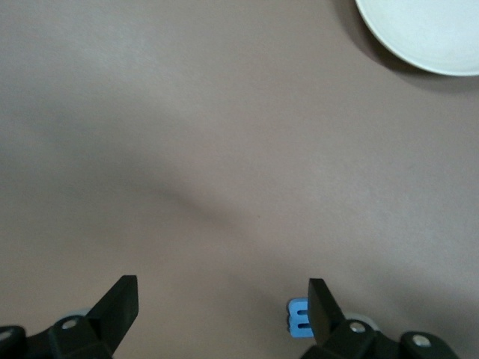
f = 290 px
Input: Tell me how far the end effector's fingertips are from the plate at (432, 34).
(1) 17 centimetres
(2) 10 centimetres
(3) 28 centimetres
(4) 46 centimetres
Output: (3) 28 centimetres
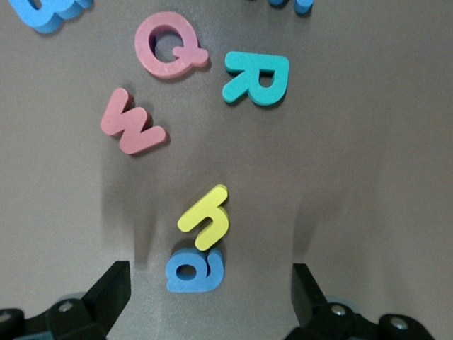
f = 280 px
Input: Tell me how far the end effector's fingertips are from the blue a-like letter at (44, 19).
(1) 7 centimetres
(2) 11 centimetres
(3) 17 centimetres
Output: (3) 17 centimetres
